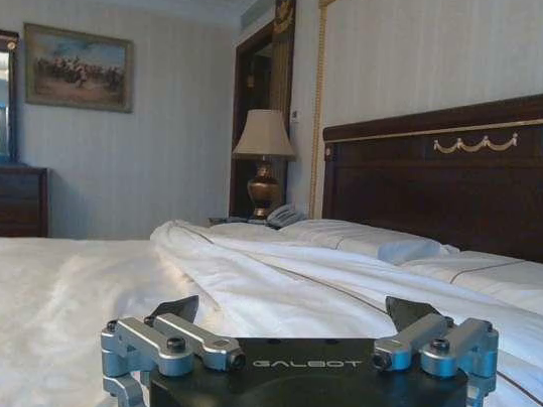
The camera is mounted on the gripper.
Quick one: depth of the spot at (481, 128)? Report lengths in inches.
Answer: 54.8
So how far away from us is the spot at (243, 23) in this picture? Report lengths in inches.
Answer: 140.8
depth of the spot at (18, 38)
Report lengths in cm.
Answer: 297.7
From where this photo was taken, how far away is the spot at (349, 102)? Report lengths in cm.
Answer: 216.4
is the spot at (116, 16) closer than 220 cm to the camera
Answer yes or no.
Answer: No.
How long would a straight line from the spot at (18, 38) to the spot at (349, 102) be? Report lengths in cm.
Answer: 255.2
